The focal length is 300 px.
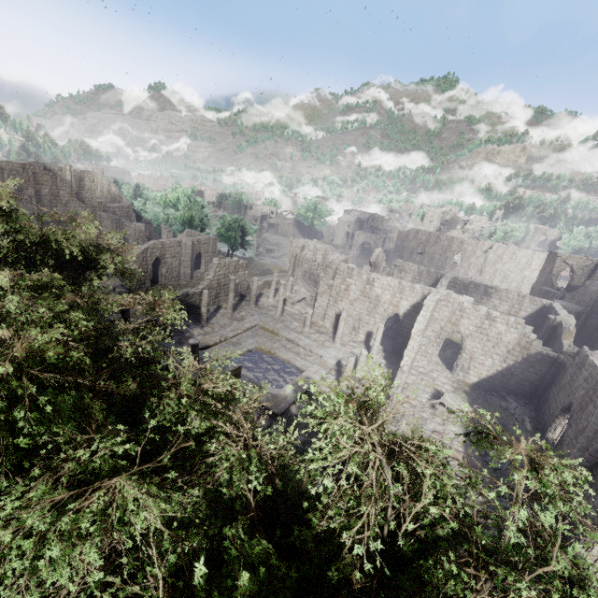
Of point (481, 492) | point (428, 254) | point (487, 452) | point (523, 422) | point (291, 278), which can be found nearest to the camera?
point (481, 492)

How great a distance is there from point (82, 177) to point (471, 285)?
63948 mm

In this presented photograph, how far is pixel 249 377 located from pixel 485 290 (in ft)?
85.9

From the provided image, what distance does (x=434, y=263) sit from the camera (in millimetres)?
69875

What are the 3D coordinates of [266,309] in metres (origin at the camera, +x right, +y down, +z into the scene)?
(-3.53, 1.18, 32.78)

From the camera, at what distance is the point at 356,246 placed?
7975 centimetres

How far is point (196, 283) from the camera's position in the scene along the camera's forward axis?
41.9 meters

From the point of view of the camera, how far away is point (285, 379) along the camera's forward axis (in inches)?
867

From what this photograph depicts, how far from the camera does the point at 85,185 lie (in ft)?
177

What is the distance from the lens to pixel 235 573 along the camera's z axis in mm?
3199

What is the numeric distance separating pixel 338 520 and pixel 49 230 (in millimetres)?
13757

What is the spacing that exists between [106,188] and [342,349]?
53.4 m

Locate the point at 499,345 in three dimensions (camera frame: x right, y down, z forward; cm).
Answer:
(1586, 366, 2366)

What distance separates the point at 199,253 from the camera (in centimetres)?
4369

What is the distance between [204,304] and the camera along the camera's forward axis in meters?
26.2

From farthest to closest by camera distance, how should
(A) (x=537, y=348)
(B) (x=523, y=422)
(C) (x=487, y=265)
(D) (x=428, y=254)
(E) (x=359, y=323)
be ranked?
(D) (x=428, y=254), (C) (x=487, y=265), (E) (x=359, y=323), (A) (x=537, y=348), (B) (x=523, y=422)

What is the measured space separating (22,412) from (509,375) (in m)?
28.8

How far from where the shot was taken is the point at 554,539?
4.27 m

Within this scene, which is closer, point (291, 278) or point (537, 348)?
point (537, 348)

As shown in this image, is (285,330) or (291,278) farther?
(291,278)

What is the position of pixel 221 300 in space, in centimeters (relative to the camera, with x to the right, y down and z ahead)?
(-826, 15, 3203)

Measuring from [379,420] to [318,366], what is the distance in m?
19.2
